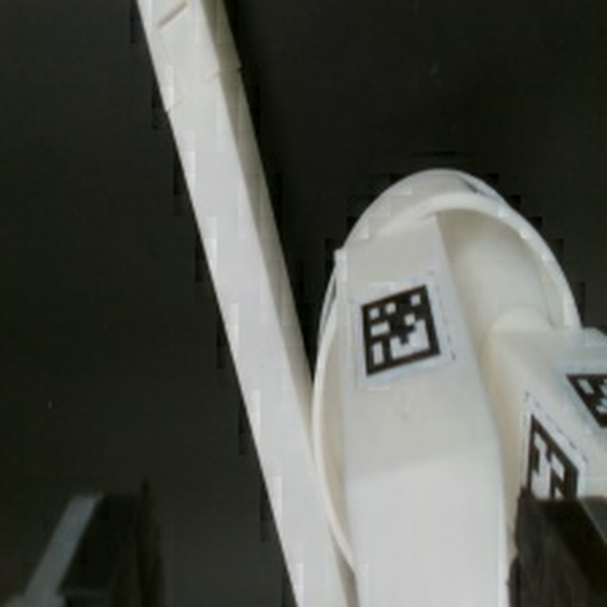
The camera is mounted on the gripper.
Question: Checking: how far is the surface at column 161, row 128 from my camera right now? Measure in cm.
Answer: 18.3 cm

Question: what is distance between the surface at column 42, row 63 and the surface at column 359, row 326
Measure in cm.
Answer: 15.3 cm

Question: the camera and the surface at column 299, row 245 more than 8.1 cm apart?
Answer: yep

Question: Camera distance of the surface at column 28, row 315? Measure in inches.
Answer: 8.1 in

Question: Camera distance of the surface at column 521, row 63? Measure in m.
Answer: 0.165 m

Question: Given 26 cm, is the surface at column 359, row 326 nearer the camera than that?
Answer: yep

